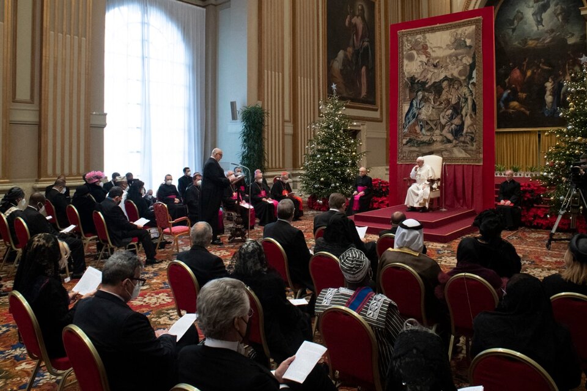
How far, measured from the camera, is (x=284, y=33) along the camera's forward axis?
14000 millimetres

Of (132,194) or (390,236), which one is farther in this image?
(132,194)

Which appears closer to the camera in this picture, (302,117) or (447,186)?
(447,186)

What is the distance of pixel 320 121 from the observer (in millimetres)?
14133

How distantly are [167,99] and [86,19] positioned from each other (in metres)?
3.59

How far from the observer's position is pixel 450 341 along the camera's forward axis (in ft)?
11.4

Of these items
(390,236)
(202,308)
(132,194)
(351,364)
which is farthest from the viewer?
(132,194)

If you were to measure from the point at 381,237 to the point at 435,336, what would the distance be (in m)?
3.52

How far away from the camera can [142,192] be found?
962cm

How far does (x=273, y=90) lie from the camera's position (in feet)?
45.2

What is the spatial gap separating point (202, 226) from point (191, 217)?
6.17 m

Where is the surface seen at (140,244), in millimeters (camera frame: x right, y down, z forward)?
(-2873, 927, 8789)

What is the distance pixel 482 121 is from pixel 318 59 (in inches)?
248

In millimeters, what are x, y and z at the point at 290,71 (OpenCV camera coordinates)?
(-104, -3835, 14383)

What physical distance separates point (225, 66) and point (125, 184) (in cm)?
657

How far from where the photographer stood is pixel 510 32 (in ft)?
55.7

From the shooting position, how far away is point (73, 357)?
7.11ft

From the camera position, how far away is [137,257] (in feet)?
8.63

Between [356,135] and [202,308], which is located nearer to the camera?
[202,308]

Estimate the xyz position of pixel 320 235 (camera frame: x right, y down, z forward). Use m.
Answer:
(0.33, 0.48, 5.61)

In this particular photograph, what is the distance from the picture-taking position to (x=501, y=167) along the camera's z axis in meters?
16.9

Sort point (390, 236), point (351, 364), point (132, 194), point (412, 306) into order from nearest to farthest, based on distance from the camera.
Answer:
point (351, 364), point (412, 306), point (390, 236), point (132, 194)

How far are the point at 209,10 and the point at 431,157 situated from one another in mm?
8147
